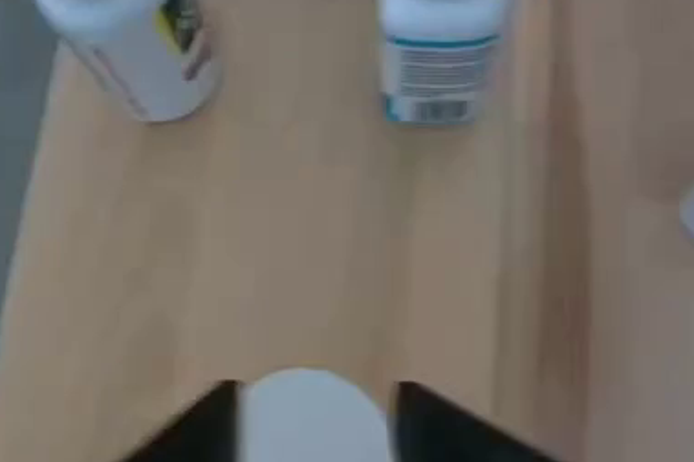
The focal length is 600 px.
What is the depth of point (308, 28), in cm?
24.6
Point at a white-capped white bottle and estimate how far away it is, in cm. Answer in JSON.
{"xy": [442, 10], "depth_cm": 16.8}
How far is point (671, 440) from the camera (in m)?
0.32
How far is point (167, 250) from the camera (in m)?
0.24
